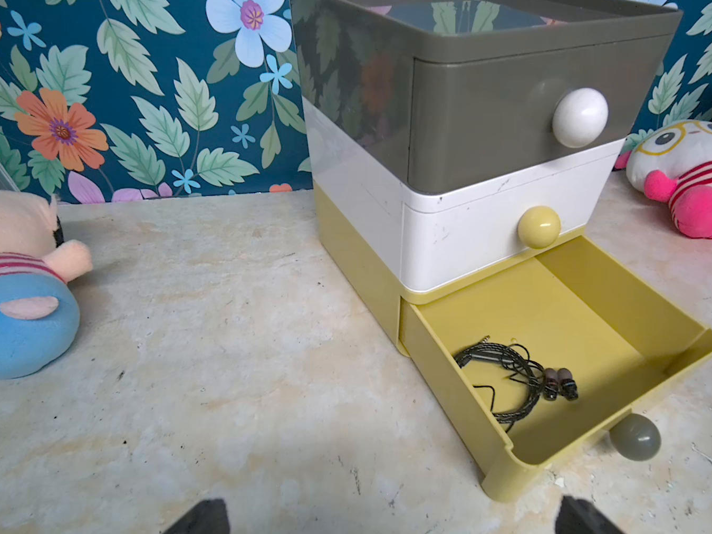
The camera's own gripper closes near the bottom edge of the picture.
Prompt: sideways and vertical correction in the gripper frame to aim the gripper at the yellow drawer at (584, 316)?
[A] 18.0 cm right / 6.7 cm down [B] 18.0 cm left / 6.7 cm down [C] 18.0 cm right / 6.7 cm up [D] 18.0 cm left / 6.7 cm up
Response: A

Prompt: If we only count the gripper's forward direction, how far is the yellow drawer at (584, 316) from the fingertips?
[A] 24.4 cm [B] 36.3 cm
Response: A

